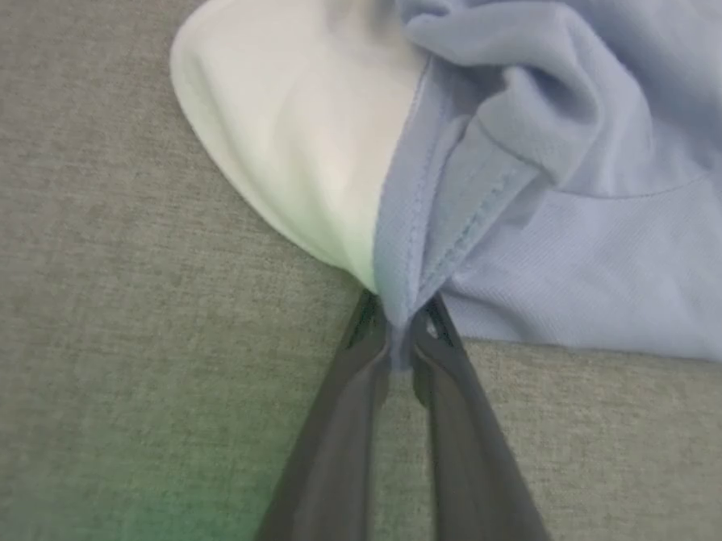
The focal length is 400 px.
how far away is the blue hem located at [399, 322] from the white fabric located at [291, 147] Answer: 0.052 metres
What's the spatial distance between the spot at [349, 164] and the spot at [213, 49]? Answer: 0.052 metres
Could you estimate how far the spot at [548, 426] is from the camera? Answer: 0.099 metres
what is distance of the spot at [118, 424] to the camera Answer: 0.091 metres
